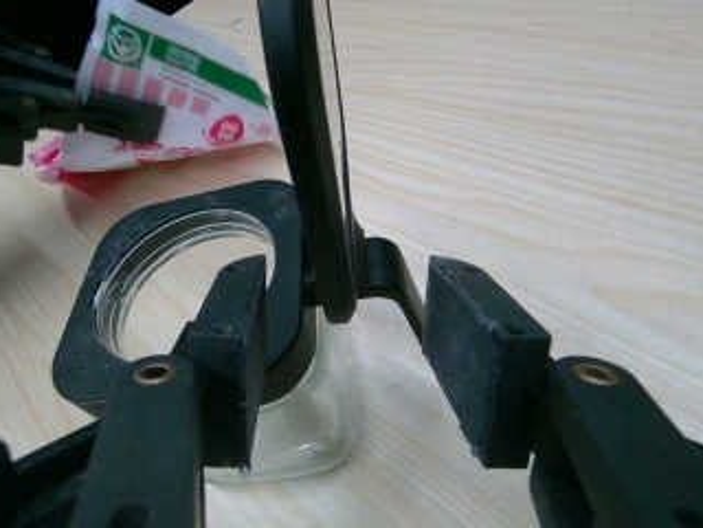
- real distance the point at (240, 95) to the point at (372, 188) (m): 0.093
- the point at (240, 95) or the point at (642, 293) farther away: point at (240, 95)
- closer to camera (the point at (592, 265) vs the point at (36, 203)): point at (592, 265)
- distance from the point at (642, 293) to the point at (537, 161) (m): 0.087
- range to the point at (495, 304) (m): 0.083
- the point at (372, 188) depth value (m): 0.265
